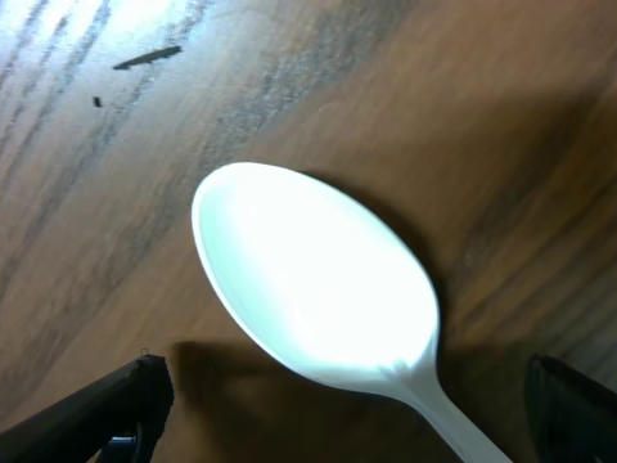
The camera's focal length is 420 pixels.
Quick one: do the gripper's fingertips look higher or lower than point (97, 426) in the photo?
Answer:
higher
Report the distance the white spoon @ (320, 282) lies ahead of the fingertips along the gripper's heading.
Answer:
1.0 cm
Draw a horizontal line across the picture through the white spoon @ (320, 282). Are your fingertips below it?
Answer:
yes
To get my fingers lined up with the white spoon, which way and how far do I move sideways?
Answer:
left 0.4 cm
